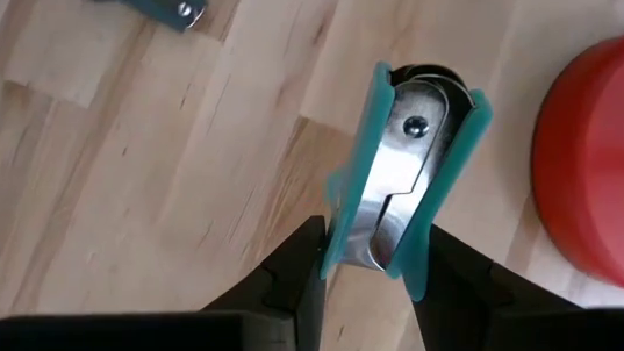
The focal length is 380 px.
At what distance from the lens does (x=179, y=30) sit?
0.167 metres

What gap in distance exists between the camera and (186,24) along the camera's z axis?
0.165 metres

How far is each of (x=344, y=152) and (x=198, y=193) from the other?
0.239 ft

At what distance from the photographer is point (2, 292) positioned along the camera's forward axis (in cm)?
17.1

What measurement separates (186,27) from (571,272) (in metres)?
0.242

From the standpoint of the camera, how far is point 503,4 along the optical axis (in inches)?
7.69

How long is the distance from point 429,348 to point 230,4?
0.541 feet

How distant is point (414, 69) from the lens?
2.67 inches

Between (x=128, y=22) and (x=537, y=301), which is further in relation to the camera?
(x=128, y=22)

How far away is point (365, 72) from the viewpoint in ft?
0.614

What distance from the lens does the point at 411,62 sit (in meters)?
0.190

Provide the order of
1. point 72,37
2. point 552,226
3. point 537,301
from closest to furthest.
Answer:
1. point 537,301
2. point 72,37
3. point 552,226

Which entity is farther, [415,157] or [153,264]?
[153,264]

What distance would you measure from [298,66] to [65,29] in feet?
0.339

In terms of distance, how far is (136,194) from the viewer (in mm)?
176

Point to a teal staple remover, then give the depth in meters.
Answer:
(402, 177), 0.078 meters

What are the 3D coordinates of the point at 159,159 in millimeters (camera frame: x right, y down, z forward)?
(-70, -7, 176)

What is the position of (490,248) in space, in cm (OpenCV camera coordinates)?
(9.8, 4.0, 20.1)
